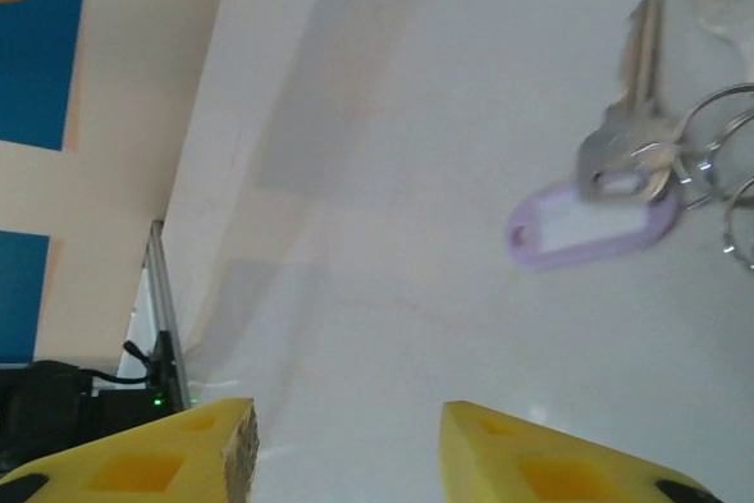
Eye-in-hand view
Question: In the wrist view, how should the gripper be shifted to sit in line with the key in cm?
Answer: Right 6.8 cm and up 3.2 cm

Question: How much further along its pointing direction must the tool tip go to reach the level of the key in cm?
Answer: 5.4 cm

